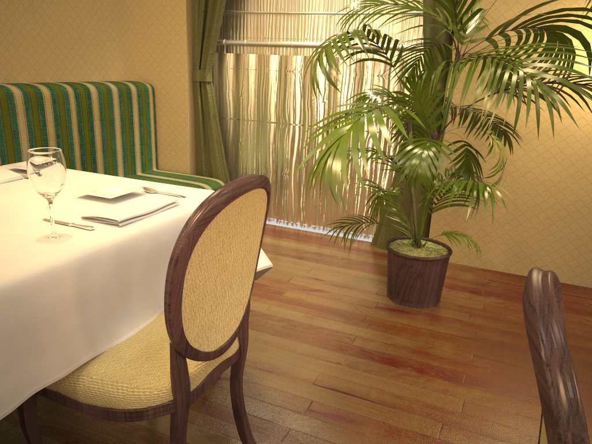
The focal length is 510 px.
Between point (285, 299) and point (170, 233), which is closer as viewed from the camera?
point (170, 233)

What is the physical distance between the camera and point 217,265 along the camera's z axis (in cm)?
122

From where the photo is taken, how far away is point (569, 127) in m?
2.88

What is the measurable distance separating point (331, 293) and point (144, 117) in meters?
2.06

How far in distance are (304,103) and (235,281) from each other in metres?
2.54

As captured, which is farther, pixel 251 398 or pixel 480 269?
pixel 480 269

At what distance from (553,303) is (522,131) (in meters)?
2.65

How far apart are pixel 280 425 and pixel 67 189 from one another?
110cm

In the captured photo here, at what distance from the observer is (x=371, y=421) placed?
1828 millimetres

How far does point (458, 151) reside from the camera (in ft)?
10.3

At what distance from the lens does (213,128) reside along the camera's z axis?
385 centimetres

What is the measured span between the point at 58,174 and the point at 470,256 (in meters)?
2.68

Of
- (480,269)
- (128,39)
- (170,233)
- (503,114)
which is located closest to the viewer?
(170,233)

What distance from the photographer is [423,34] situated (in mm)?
3120

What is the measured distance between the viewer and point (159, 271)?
4.91 feet

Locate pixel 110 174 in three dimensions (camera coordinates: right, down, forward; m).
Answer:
(-1.31, -0.34, 3.63)

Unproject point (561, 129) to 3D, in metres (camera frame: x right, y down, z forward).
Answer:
(1.50, -0.52, 2.90)

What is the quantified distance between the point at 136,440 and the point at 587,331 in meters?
2.14

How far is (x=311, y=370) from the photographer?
2111 millimetres

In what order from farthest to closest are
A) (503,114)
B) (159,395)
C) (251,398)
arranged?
(503,114) > (251,398) > (159,395)

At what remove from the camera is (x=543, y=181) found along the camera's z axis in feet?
9.85

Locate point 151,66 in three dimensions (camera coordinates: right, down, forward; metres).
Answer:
(-1.10, -1.19, 3.90)
